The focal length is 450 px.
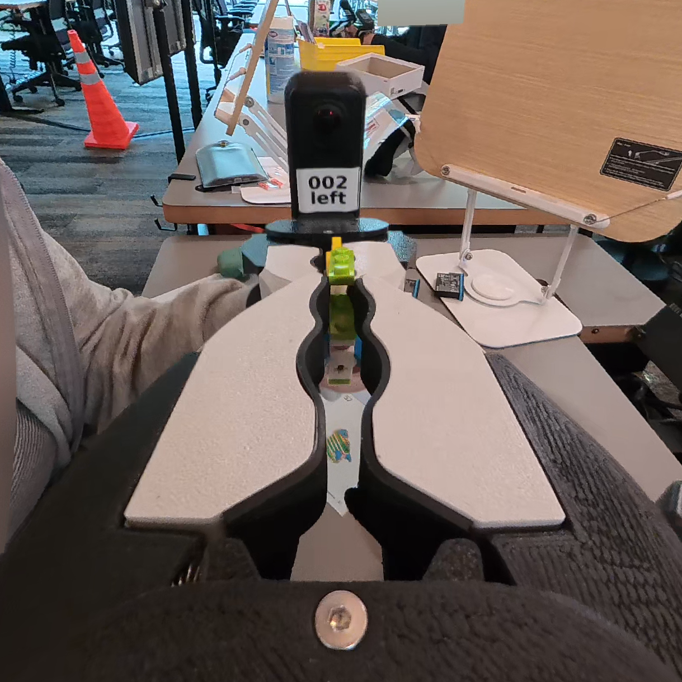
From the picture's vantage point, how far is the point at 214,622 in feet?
0.17

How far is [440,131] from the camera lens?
591 mm

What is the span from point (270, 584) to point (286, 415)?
0.03 meters

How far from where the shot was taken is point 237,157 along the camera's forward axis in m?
0.84

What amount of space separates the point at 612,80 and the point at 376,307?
52.3cm

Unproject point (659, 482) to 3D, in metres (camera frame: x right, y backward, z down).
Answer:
(0.301, -0.435, 0.132)

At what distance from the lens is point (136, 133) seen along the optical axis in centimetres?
329.0

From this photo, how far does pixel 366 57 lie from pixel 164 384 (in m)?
1.74

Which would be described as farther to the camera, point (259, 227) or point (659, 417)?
point (259, 227)

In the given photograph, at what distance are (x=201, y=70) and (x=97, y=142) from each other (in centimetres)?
203.4

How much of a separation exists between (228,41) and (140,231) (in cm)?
246.9

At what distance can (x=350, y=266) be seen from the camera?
0.15m

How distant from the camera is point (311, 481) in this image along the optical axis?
0.07 meters

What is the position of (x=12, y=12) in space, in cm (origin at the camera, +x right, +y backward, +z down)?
(-285.2, -371.5, -285.2)

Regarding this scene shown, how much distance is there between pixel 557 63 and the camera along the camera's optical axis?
0.49 m

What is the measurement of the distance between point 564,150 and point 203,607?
0.58 meters

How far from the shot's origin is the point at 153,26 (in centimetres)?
101.4

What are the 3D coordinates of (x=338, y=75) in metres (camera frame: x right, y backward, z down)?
(-0.002, -0.238, -0.147)

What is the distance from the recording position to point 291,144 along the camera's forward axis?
0.835ft
